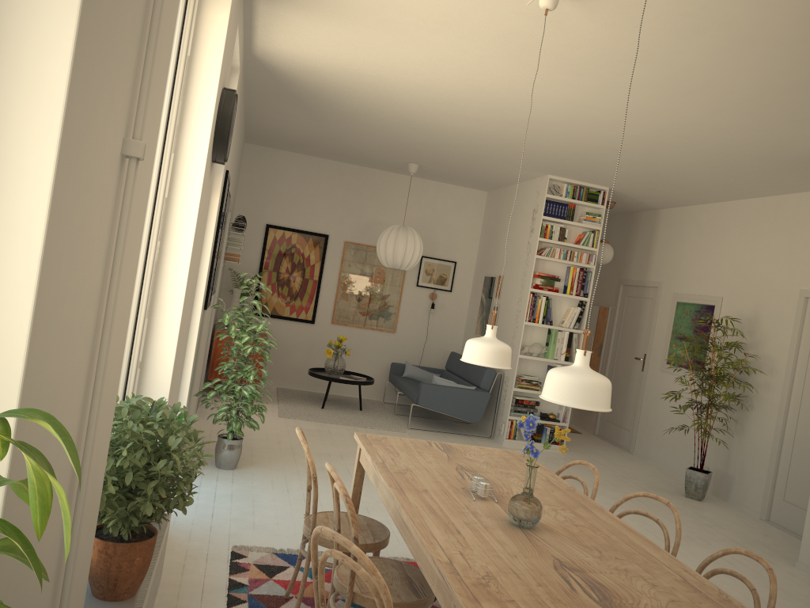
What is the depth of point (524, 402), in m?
7.551
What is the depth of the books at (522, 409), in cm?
757.2
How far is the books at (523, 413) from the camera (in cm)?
759.2
